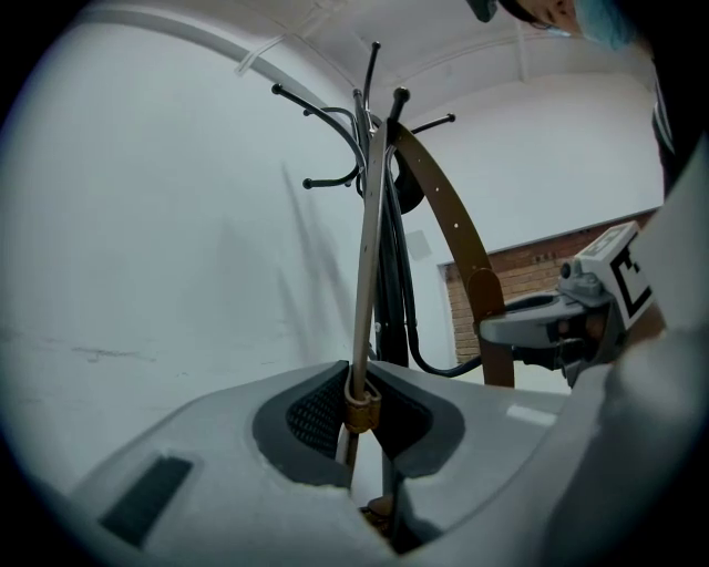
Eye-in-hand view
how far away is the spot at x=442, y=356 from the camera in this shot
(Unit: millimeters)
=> 1022
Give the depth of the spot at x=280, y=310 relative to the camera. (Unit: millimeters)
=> 373
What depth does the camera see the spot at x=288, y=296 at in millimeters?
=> 397
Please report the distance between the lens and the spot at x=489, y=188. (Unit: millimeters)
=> 1051
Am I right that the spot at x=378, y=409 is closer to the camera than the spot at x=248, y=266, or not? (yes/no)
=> Yes.
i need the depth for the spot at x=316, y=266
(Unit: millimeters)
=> 488
